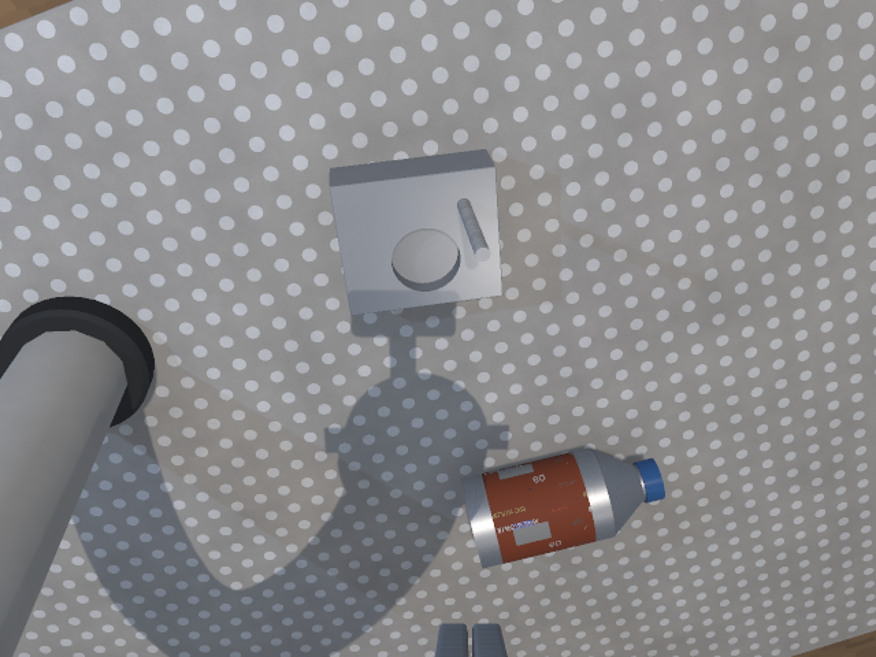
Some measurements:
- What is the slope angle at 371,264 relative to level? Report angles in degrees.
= 0
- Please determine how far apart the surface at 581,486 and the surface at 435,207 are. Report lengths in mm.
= 223
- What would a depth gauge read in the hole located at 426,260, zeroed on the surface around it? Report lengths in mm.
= 11
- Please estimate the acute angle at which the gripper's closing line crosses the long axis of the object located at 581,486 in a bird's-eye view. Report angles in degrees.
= 12
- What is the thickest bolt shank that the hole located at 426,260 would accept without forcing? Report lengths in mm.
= 40
